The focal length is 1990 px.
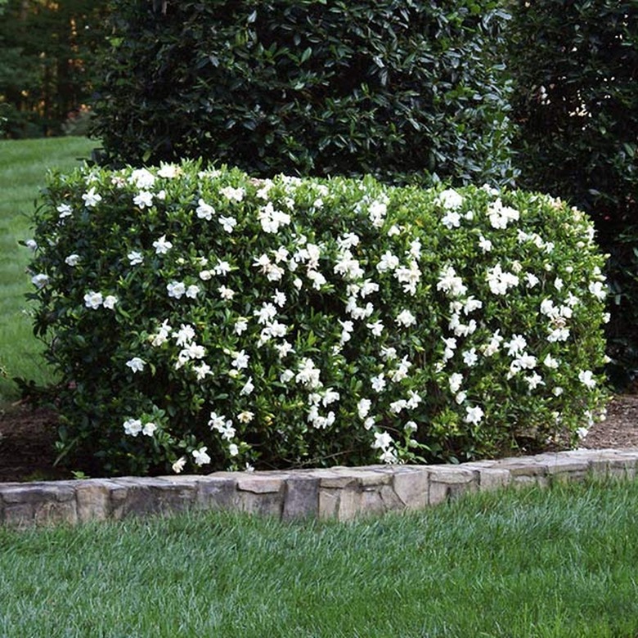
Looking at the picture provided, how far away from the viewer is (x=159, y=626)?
231 inches

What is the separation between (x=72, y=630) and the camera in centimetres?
575

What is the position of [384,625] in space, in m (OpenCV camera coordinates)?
(0.20, 0.92, 5.95)

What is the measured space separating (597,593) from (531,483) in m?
2.83

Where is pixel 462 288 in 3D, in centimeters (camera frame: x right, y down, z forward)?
(71, -15, 980)

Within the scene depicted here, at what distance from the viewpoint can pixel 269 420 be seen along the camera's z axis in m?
8.80

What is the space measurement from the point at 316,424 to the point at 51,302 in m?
1.49

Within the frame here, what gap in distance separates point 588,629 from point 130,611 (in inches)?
54.8

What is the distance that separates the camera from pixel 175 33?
10643 mm

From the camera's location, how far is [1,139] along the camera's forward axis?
36.7 metres

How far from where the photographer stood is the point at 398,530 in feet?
25.9

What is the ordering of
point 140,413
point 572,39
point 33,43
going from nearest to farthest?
1. point 140,413
2. point 572,39
3. point 33,43

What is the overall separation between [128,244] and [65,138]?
2362 cm

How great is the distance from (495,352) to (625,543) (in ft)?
8.98

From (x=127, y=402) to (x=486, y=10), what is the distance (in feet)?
12.9

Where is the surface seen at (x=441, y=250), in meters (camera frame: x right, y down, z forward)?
(0.61, -0.34, 9.88)

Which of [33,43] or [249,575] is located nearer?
[249,575]

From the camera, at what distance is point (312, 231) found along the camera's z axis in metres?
9.10

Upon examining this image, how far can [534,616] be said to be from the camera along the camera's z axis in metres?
6.05

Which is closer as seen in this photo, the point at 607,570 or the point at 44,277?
the point at 607,570

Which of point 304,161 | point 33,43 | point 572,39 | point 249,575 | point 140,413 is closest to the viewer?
point 249,575

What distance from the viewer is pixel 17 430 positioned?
36.7ft

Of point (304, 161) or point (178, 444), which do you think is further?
point (304, 161)
